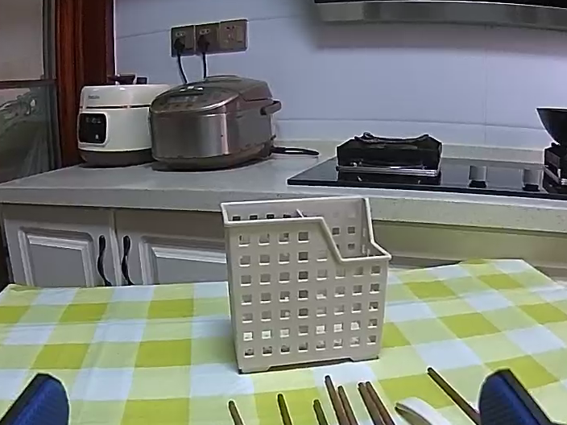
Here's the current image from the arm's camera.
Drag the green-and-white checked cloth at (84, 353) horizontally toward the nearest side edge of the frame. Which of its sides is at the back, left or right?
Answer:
right
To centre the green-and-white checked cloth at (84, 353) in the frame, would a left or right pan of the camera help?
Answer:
left
